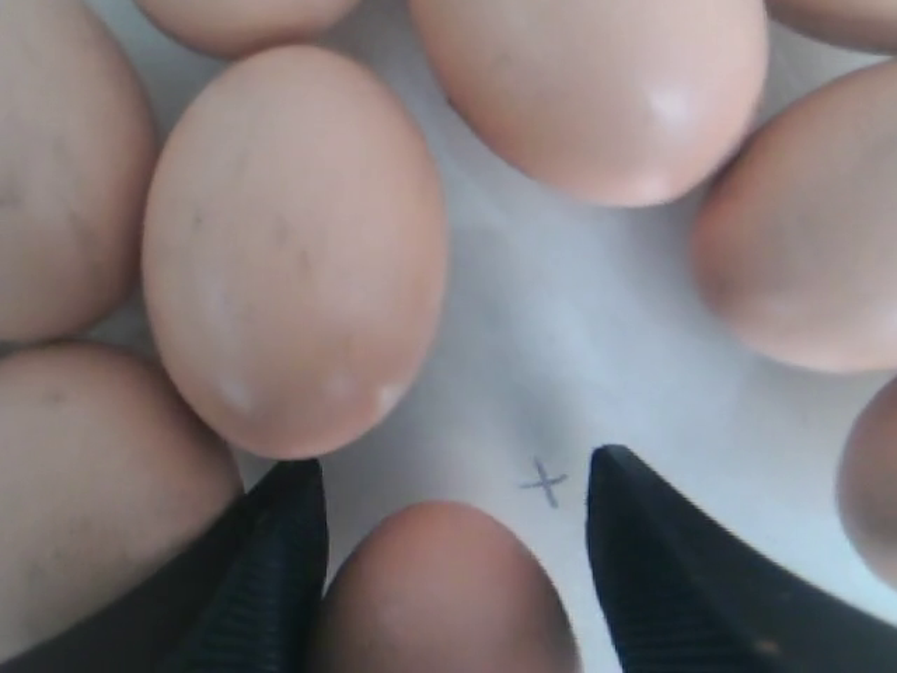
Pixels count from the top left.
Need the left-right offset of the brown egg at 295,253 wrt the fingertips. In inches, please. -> left 0.8 in
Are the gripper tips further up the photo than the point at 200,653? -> yes
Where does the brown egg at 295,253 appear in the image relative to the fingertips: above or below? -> above
